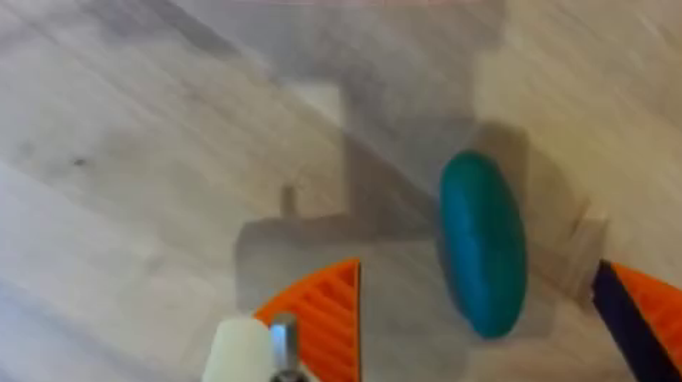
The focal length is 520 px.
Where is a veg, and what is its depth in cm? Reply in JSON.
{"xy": [482, 244], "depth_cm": 22.5}
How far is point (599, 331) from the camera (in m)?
0.28
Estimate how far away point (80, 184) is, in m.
0.22
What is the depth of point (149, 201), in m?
0.23
